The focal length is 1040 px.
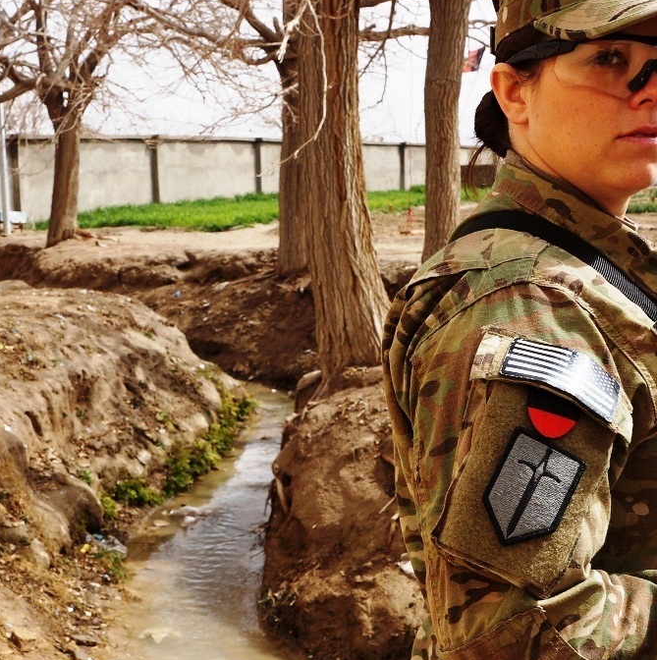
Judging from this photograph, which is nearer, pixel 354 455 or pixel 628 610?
pixel 628 610

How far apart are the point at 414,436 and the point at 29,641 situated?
4042 mm

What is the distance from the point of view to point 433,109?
30.2ft

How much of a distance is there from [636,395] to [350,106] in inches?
230

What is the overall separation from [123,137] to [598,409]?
24.5 m

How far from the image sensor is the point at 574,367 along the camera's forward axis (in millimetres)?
1189

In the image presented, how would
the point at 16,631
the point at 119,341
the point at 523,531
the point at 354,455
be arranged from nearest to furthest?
the point at 523,531, the point at 16,631, the point at 354,455, the point at 119,341

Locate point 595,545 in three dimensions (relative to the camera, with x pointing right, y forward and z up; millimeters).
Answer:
(315, 1236, -254)

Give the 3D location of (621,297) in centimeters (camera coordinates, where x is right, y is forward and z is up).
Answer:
(38, 134, 4)

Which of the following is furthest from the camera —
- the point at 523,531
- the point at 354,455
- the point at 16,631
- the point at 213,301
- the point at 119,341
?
the point at 213,301

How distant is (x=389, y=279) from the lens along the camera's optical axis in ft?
37.0

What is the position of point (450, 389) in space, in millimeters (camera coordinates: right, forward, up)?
(149, 1278, -73)

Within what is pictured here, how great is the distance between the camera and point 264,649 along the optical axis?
5.64m

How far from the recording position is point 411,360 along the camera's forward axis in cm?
138

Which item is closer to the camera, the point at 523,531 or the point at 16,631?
the point at 523,531

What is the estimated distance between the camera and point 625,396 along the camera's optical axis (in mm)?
1248

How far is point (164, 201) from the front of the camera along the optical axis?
1037 inches

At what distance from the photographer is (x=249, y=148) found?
28101 mm

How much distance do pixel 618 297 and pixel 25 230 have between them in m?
21.3

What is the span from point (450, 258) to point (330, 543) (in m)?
4.78

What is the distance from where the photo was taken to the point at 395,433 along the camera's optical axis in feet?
5.14

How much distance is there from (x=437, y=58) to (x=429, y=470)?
325 inches

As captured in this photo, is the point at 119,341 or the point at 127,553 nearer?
the point at 127,553
